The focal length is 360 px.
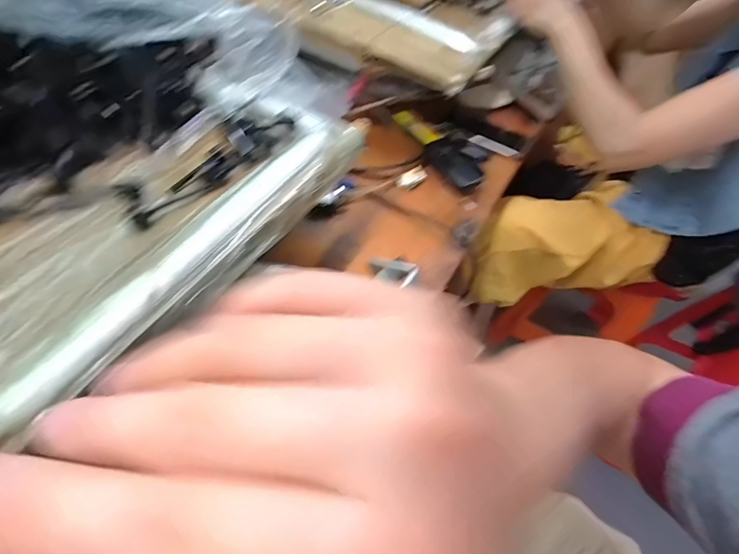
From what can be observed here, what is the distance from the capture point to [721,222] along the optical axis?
648 mm

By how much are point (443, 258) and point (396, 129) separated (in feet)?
0.94

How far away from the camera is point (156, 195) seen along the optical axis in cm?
29.9

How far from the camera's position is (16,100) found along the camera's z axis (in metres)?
0.28

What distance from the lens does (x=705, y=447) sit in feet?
0.61

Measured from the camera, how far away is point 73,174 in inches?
11.90

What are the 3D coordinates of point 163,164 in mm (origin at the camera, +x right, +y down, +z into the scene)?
(-178, -97, 315)

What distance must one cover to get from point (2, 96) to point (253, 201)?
20.6 cm

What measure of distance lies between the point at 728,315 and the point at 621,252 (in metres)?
0.35

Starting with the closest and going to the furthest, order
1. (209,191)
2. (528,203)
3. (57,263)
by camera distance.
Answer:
(57,263)
(209,191)
(528,203)

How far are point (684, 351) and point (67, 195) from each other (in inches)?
57.07

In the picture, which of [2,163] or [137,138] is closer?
[2,163]

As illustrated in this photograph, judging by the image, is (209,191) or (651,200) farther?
(651,200)

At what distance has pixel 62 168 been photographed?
0.981 ft

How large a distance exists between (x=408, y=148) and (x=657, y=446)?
504 millimetres

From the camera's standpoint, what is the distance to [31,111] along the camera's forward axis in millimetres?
292

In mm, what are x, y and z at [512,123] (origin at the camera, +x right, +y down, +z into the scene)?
(276, -295, 698)

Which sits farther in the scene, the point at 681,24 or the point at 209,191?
the point at 681,24

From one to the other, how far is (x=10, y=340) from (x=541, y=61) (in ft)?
3.00

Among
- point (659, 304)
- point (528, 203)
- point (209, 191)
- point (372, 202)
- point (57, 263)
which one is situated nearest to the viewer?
point (57, 263)

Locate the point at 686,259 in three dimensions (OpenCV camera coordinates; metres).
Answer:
(0.600, -0.033, 0.686)

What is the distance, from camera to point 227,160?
12.67 inches

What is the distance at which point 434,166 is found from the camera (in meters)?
0.57
